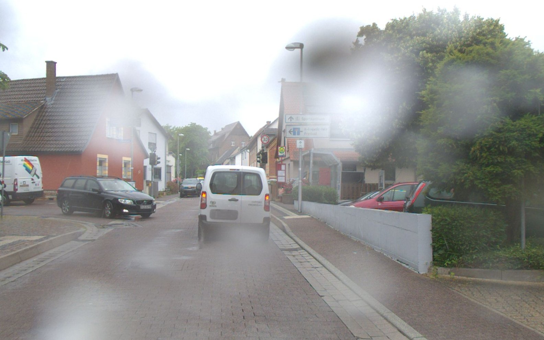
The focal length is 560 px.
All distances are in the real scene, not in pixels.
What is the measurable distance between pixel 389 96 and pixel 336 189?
16.3 ft

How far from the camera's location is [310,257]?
1066 cm

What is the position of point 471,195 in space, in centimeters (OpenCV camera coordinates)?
(349, 42, 970)

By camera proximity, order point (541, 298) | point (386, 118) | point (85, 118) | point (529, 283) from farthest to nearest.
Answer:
point (85, 118)
point (386, 118)
point (529, 283)
point (541, 298)

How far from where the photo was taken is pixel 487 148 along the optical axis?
8.58 m

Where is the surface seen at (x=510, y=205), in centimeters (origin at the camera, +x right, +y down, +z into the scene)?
(405, 58, 939)

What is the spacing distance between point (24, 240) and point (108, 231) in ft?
13.1

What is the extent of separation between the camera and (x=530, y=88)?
30.0 ft

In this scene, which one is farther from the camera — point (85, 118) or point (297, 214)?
point (85, 118)

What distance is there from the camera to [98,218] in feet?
64.5

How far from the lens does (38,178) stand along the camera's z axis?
99.2 feet

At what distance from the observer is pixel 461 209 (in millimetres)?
8698

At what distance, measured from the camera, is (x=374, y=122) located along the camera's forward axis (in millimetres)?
24746

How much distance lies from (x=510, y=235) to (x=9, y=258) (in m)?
8.64

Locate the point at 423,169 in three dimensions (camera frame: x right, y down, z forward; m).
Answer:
(2.63, -0.01, 9.66)

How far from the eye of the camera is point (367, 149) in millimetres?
25221

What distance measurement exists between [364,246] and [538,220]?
3.33 metres

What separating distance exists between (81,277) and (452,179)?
19.4 feet

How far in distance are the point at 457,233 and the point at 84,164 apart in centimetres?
2880

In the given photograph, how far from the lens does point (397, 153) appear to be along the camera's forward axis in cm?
2510

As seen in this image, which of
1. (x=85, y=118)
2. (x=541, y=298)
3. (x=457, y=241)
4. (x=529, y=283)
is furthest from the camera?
(x=85, y=118)

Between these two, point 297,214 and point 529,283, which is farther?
point 297,214

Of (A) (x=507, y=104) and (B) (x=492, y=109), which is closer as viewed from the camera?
(B) (x=492, y=109)
